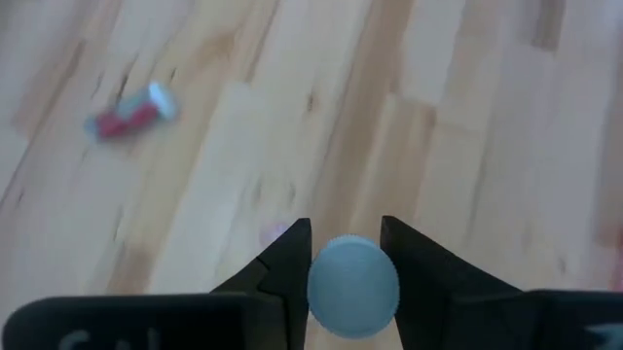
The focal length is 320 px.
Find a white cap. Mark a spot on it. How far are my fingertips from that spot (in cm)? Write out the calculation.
Where the fingertips would meet: pixel (343, 233), depth ≈ 11.0 cm
White cap: pixel (353, 288), depth ≈ 7.7 cm
Ahead = object depth - fingertip depth = 7.7 - 11.0 = -3.3 cm
Right of the fingertips ≈ 0.0 cm
Down from the fingertips ≈ 0.8 cm
Straight-line distance = sqrt(ahead^2 + right^2 + down^2) = sqrt((-3.3)^2 + 0.0^2 + 0.8^2) = 3.4 cm
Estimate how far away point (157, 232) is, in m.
0.239
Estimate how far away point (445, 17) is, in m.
0.273
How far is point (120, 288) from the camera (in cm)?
23.1
